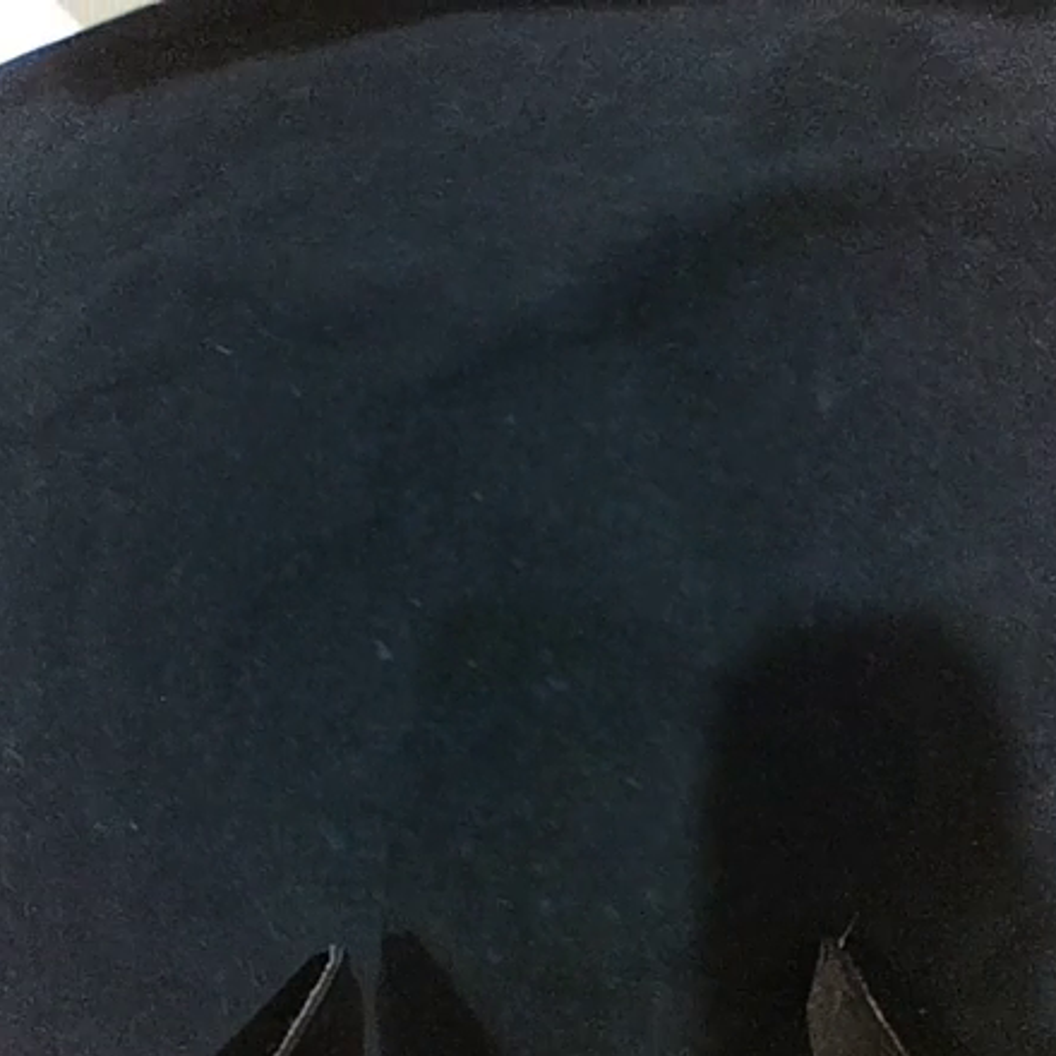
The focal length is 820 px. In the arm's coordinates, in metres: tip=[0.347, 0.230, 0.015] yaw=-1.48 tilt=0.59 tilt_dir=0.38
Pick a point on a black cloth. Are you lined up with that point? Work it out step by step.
Black cloth: at (613, 510)
Spot straight below the gripper: (595, 979)
Offset right in the image ≈ 0.004 m
Offset up in the image ≈ 0.062 m
Image right, in the arm's axes = (cos(yaw), sin(yaw)) = (cos(-1.48), sin(-1.48)) = (0.091, -0.996)
Image up, in the arm's axes = (-sin(yaw), cos(yaw)) = (0.996, 0.091)
Move = offset right * image right + offset up * image up = 0.004 * (0.091, -0.996) + 0.062 * (0.996, 0.091) = (0.062, 0.002) m
New position = tip + move = (0.347, 0.230) + (0.062, 0.002) = (0.409, 0.232) m
Distance to move = sqrt(0.062^2 + 0.002^2) = 0.062 m
Lined up (within 0.02 m)? 0.062 >= 0.02, so no
